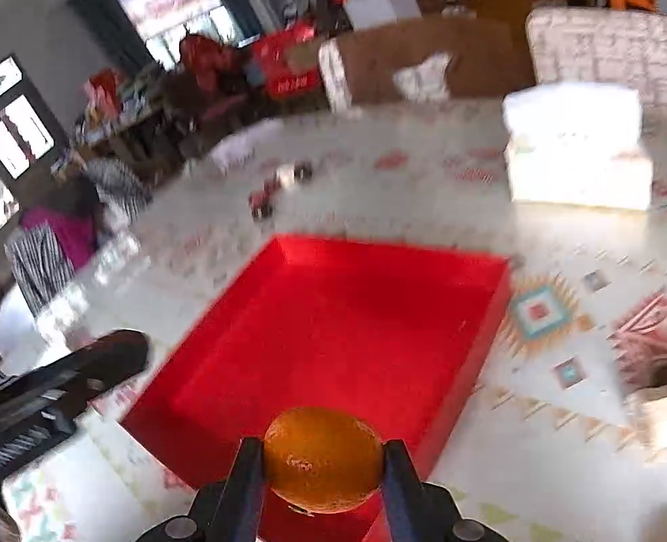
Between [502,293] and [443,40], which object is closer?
[502,293]

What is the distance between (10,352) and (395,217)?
719 mm

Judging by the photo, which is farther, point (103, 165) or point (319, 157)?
point (103, 165)

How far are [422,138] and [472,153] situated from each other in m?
0.100

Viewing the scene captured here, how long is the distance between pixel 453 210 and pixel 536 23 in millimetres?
580

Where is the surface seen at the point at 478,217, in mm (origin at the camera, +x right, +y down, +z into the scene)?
(136, -53, 375)

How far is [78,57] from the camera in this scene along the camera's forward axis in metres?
4.162

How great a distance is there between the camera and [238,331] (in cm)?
36.7

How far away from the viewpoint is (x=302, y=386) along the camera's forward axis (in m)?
0.293

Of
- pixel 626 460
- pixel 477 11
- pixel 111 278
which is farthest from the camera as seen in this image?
pixel 477 11

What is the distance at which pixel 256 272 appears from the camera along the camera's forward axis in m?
0.398

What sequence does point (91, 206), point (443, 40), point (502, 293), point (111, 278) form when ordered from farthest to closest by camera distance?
point (91, 206)
point (443, 40)
point (111, 278)
point (502, 293)

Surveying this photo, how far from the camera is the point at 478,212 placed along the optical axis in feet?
1.251

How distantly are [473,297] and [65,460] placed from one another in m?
0.415

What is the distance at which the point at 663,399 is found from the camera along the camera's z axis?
15.6 cm

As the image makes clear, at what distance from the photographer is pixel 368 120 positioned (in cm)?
69.0

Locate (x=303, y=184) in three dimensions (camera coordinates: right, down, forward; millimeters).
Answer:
(-41, -122, 569)

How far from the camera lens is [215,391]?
1.045 ft

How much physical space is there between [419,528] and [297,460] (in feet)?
0.135

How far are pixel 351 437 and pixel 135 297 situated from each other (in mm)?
490

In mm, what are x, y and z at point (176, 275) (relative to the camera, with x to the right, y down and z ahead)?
(-203, 1, 512)

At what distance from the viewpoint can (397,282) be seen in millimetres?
337

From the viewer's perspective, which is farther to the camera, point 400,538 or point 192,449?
point 192,449
